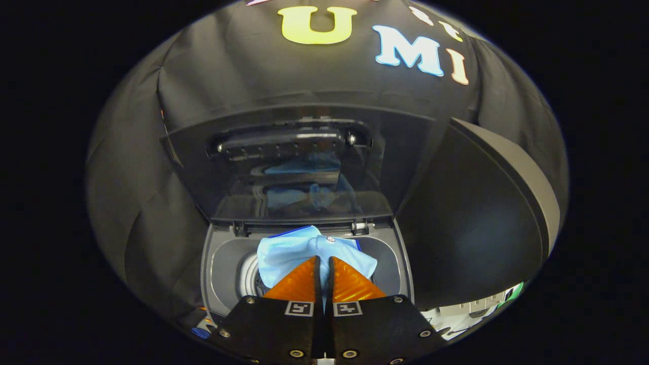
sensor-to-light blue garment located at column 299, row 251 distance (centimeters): 14.7
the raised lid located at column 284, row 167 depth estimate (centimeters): 22.6
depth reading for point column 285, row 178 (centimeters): 23.9
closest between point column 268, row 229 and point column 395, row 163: point column 395, row 163
